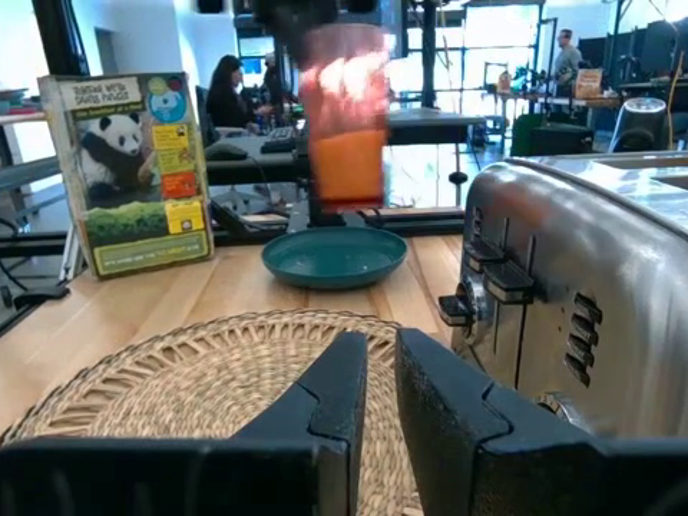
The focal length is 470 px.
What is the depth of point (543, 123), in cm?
503.8
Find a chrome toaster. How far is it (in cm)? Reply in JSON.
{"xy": [622, 310], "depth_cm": 18.2}
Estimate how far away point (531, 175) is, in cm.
28.7
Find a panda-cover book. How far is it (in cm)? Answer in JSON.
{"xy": [122, 119], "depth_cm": 58.7}
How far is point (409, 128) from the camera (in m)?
1.213
